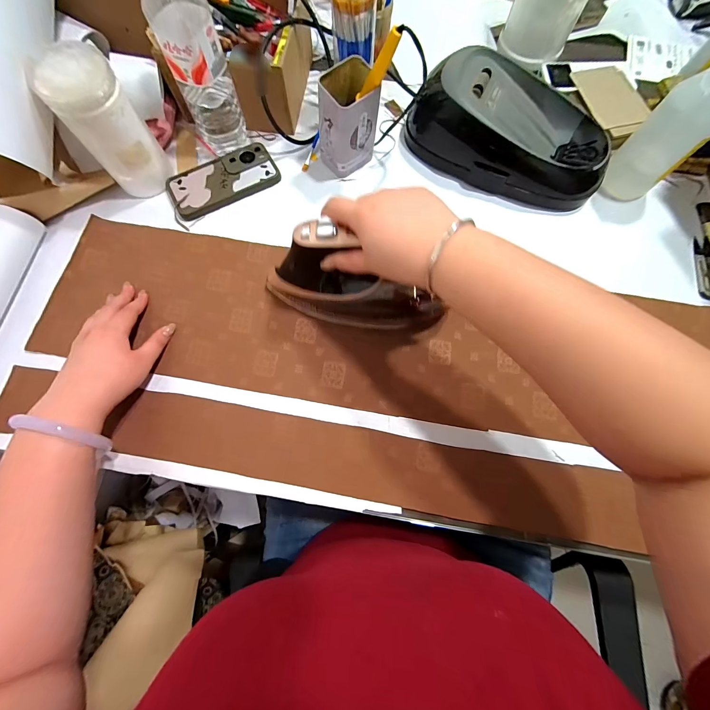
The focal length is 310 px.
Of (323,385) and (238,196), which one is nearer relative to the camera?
(323,385)

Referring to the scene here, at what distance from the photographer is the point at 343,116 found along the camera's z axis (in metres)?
0.402

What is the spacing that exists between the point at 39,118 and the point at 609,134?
75.3 centimetres

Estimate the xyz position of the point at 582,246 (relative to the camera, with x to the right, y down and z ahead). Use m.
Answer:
(0.340, -0.162, 0.462)

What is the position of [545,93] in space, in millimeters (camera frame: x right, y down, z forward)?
(279, -381, 453)

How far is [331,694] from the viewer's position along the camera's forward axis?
0.169 metres

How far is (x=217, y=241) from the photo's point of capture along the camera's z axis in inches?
17.67

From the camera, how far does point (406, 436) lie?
38.5 cm

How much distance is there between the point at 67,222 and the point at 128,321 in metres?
0.220

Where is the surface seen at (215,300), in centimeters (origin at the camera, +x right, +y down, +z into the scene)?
(-19.6, -7.6, 43.4)

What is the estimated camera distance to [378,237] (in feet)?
0.903

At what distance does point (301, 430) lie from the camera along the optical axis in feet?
1.296

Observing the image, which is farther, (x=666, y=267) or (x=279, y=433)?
(x=666, y=267)

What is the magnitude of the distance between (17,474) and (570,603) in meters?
0.814

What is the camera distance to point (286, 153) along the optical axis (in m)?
0.497

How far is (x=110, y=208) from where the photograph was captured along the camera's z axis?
46.5cm

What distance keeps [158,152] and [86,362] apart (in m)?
0.319

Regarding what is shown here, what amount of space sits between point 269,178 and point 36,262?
1.168 feet

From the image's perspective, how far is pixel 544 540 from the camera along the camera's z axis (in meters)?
0.357

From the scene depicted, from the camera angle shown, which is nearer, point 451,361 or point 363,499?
point 363,499

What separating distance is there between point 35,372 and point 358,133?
0.540 m

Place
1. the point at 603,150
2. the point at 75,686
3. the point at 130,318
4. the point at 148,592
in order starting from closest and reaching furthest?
the point at 75,686 < the point at 130,318 < the point at 603,150 < the point at 148,592

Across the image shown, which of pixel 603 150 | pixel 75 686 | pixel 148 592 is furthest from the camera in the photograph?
pixel 148 592
